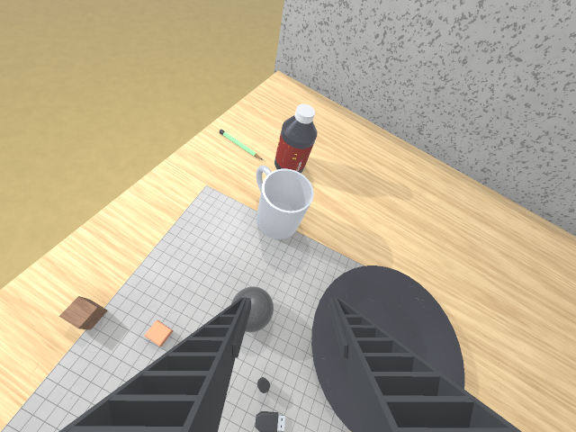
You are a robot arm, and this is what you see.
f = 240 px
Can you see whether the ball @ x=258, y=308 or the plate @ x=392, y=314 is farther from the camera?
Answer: the plate
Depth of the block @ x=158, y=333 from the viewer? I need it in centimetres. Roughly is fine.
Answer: about 30 centimeters
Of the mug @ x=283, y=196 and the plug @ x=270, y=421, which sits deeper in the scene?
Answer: the mug
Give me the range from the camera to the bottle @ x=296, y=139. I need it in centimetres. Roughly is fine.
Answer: about 39 centimeters
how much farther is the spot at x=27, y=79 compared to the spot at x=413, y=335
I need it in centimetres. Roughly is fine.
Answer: about 122 centimeters
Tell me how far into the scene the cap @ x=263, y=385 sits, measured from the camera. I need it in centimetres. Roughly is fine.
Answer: about 29 centimeters
